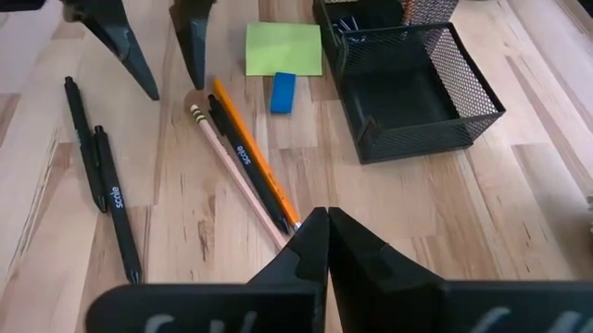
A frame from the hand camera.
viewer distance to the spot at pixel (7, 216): 9 in
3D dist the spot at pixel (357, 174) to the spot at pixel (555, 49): 12 in
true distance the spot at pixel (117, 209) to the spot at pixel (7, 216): 3 in
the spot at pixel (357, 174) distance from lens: 10 in
